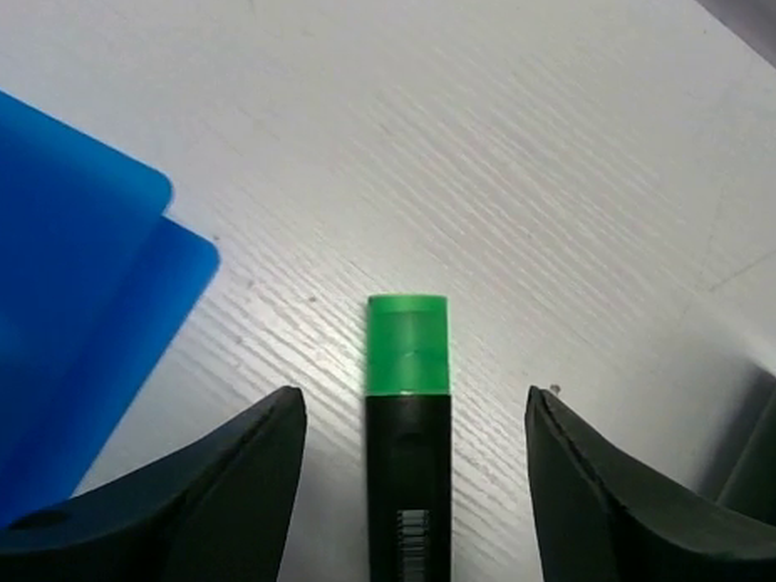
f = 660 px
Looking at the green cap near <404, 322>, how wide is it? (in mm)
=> 25 mm
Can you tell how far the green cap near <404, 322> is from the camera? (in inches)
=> 8 in
